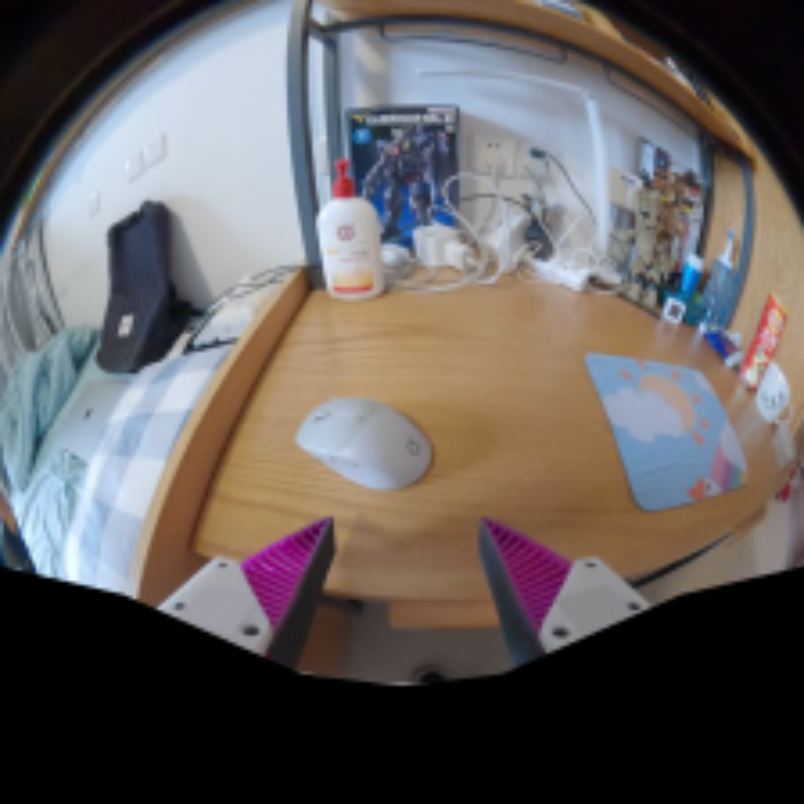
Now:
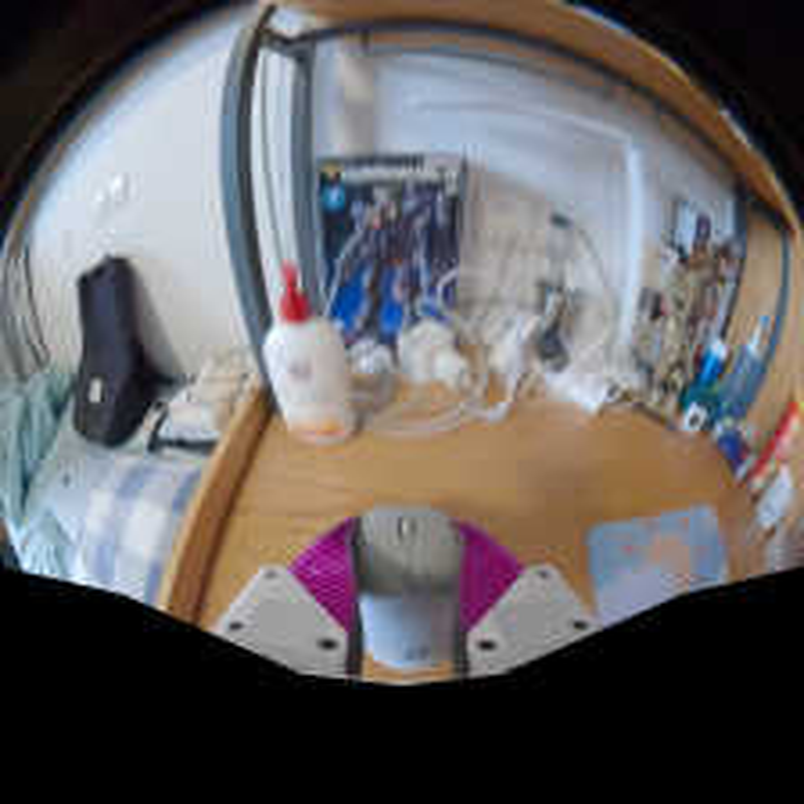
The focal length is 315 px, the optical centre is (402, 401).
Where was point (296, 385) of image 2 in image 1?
[340, 244]
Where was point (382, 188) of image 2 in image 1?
[397, 129]
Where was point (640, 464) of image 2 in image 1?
[625, 327]
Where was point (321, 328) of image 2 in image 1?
[363, 202]
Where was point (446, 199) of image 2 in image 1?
[446, 135]
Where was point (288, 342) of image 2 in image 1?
[339, 210]
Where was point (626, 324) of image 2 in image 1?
[602, 234]
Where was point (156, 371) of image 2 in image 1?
[187, 303]
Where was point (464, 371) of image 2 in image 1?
[469, 254]
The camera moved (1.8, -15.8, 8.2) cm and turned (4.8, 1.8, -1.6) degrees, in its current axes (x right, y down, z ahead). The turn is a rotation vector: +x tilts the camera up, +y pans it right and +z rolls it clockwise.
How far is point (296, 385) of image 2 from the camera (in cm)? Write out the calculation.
Match in image 1: (340, 244)
Lens distortion: too large to triangulate
Depth by eye ≈ 29.5 cm
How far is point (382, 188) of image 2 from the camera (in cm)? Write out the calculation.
Match in image 1: (397, 129)
Lens distortion: too large to triangulate
Depth by eye ≈ 32.3 cm
